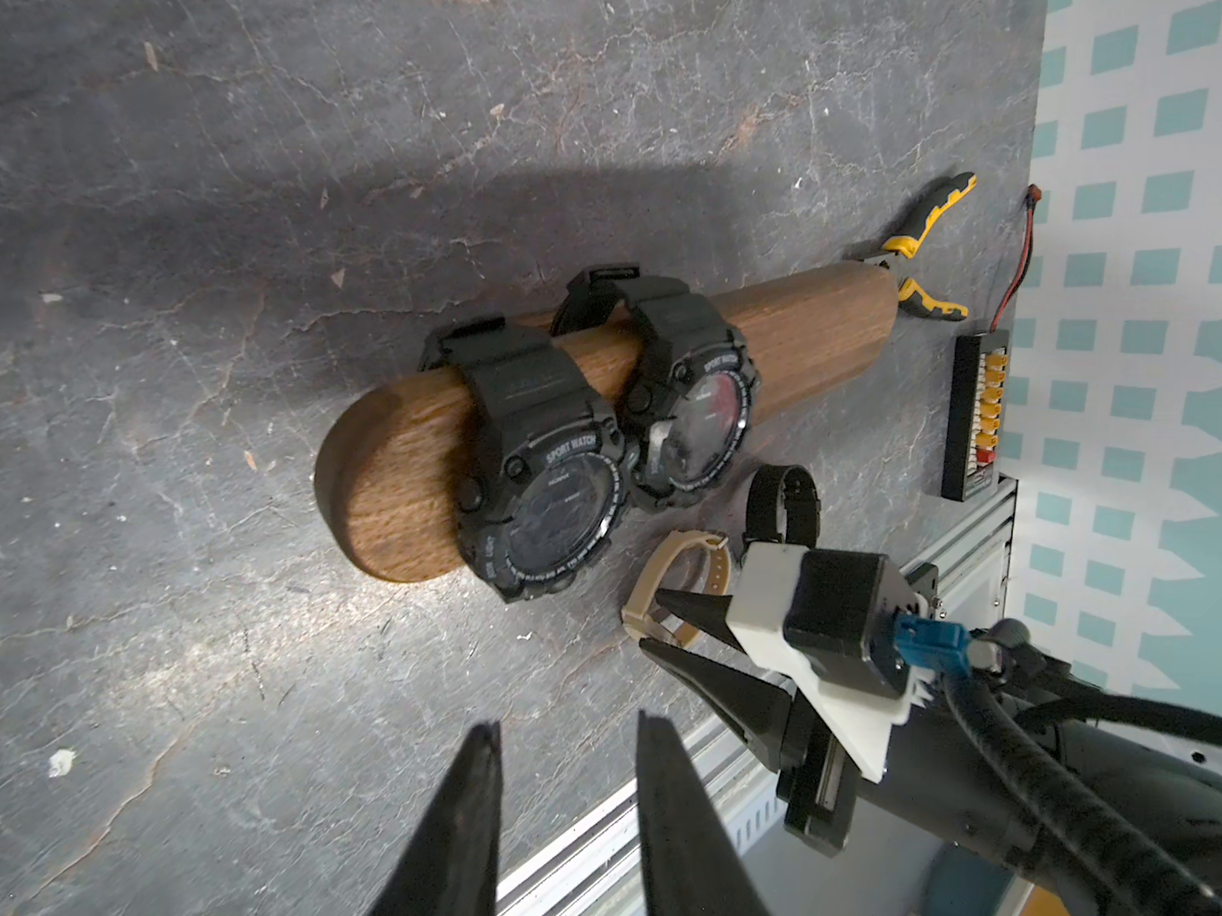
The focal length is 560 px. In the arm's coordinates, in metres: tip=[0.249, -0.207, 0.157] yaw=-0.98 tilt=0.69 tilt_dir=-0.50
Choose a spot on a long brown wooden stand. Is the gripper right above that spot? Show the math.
Long brown wooden stand: at (813, 320)
Where the gripper would land: (341, 529)
Offset right in the picture ≈ 0.157 m
Offset up in the picture ≈ 0.071 m
Picture right, in the arm's axes = (cos(yaw), sin(yaw)) = (cos(-0.98), sin(-0.98)) = (0.557, -0.830)
Picture up, in the arm's axes = (-sin(yaw), cos(yaw)) = (0.830, 0.557)
Move = offset right × picture right + offset up × picture up = 0.157 × (0.557, -0.830) + 0.071 × (0.830, 0.557) = (0.146, -0.091) m
Goal = tip + move = (0.249, -0.207) + (0.146, -0.091) = (0.395, -0.298) m
Length of the move = √(0.146² + (-0.091)²) = 0.172 m
Lined up (within 0.02 m)? 0.172 ≥ 0.02, so no
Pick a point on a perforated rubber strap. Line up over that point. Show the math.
Perforated rubber strap: at (779, 487)
Where the gripper would land: (341, 529)
Offset right in the picture ≈ 0.247 m
Offset up in the picture ≈ -0.019 m, after correcting for the viewing angle (in raw pixels, the point is above the landing spot)
Picture right, in the arm's axes = (cos(yaw), sin(yaw)) = (cos(-0.98), sin(-0.98)) = (0.557, -0.830)
Picture up, in the arm's axes = (-sin(yaw), cos(yaw)) = (0.830, 0.557)
Move = offset right × picture right + offset up × picture up = 0.247 × (0.557, -0.830) + (-0.019) × (0.830, 0.557) = (0.122, -0.216) m
Goal = tip + move = (0.249, -0.207) + (0.122, -0.216) = (0.371, -0.423) m
Length of the move = √(0.122² + (-0.216)²) = 0.248 m
Lined up before moving (within 0.02 m)? 0.248 ≥ 0.02, so no
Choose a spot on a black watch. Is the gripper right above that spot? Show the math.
Black watch: at (540, 498)
Where the gripper would land: (341, 529)
Offset right in the picture ≈ 0.021 m
Offset up in the picture ≈ 0.030 m
Picture right, in the arm's axes = (cos(yaw), sin(yaw)) = (cos(-0.98), sin(-0.98)) = (0.557, -0.830)
Picture up, in the arm's axes = (-sin(yaw), cos(yaw)) = (0.830, 0.557)
Move = offset right × picture right + offset up × picture up = 0.021 × (0.557, -0.830) + 0.030 × (0.830, 0.557) = (0.037, -0.001) m
Goal = tip + move = (0.249, -0.207) + (0.037, -0.001) = (0.286, -0.208) m
Length of the move = √(0.037² + (-0.001)²) = 0.037 m
Lined up (within 0.02 m)? 0.037 ≥ 0.02, so no
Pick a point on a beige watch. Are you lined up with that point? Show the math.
Beige watch: at (679, 543)
Where the gripper would land: (341, 529)
Offset right in the picture ≈ 0.170 m
Offset up in the picture ≈ -0.038 m
Picture right, in the arm's axes = (cos(yaw), sin(yaw)) = (cos(-0.98), sin(-0.98)) = (0.557, -0.830)
Picture up, in the arm's axes = (-sin(yaw), cos(yaw)) = (0.830, 0.557)
Move = offset right × picture right + offset up × picture up = 0.170 × (0.557, -0.830) + (-0.038) × (0.830, 0.557) = (0.063, -0.162) m
Goal = tip + move = (0.249, -0.207) + (0.063, -0.162) = (0.312, -0.369) m
Length of the move = √(0.063² + (-0.162)²) = 0.174 m
Lined up (within 0.02 m)? 0.174 ≥ 0.02, so no
